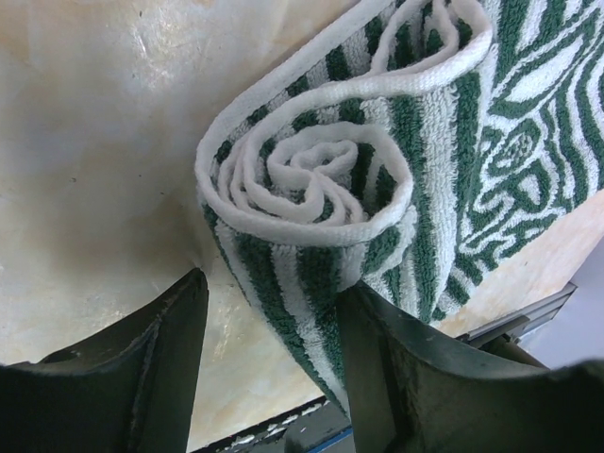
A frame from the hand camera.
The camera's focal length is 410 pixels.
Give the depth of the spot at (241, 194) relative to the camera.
approx. 11.0 cm
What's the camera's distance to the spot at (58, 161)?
approx. 9.6 cm
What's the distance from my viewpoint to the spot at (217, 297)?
approx. 16.2 cm
